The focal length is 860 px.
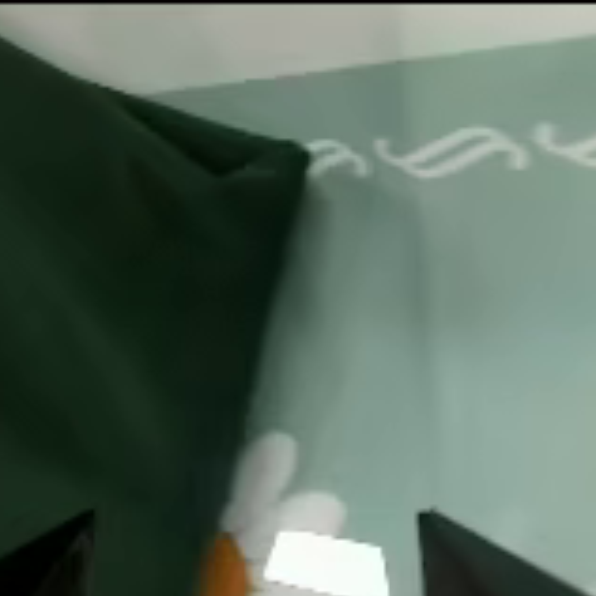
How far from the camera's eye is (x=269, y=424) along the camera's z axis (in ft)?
0.77

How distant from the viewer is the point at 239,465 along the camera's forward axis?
0.24 meters

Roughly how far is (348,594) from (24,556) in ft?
0.34

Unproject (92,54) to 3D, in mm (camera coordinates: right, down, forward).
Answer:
(-54, -64, 230)

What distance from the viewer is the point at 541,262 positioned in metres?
0.18

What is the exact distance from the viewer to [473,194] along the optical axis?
0.621 ft

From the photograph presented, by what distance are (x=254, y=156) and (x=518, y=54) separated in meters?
0.07

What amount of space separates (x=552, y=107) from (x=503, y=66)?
1.3 centimetres

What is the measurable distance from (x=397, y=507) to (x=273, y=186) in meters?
0.09

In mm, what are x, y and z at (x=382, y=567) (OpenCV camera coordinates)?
(22, 71, 225)

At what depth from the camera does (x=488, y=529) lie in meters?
0.21

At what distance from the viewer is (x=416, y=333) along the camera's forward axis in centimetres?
20.3

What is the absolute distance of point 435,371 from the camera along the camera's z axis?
20.3cm

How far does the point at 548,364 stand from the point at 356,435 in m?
0.05

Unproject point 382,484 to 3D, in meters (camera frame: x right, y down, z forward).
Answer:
(0.022, 0.048, 0.219)

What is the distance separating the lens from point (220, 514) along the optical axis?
252 mm

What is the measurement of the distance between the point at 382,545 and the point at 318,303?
66 millimetres

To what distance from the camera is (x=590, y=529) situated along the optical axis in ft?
0.63
